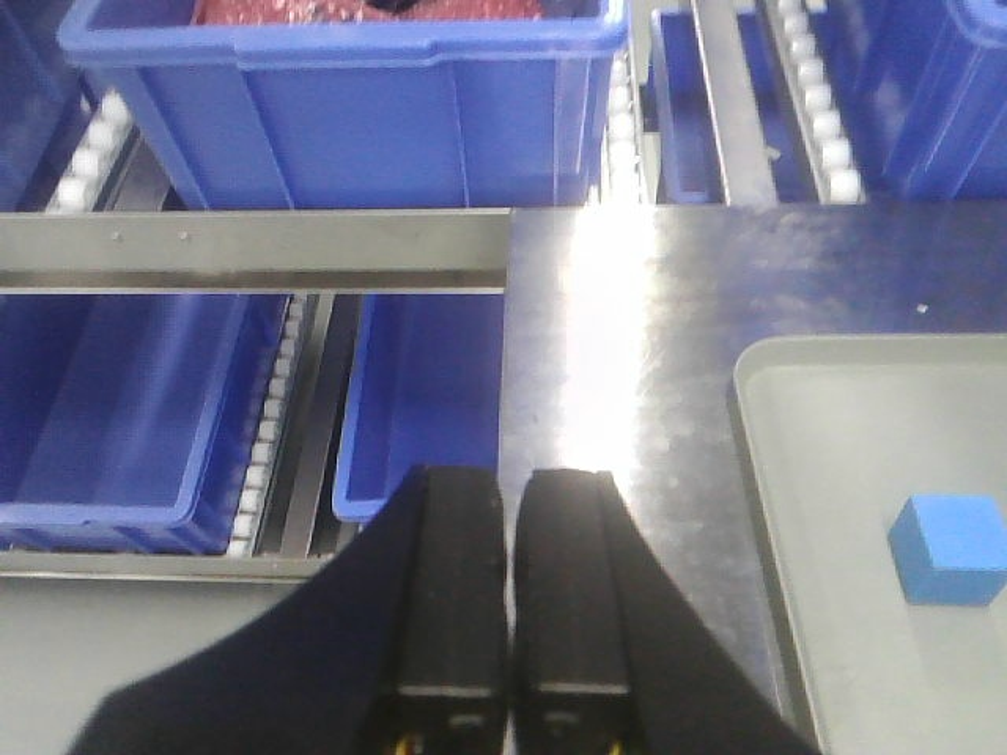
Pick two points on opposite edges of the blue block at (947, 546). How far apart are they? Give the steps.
Real span ≈ 4.7 cm
Edges: (947, 496), (947, 603)
Span in the image = 603 - 496 = 107 px
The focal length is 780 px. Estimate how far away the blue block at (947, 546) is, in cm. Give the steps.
Depth = focal length × real span / span in the image = 780 × 4.7 / 107 = 34.3 cm
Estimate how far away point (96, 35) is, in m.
0.496
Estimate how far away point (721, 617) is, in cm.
35.8
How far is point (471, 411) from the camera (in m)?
1.117
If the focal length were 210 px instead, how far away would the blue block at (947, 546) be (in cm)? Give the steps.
Depth = focal length × real span / span in the image = 210 × 4.7 / 107 = 9.2 cm
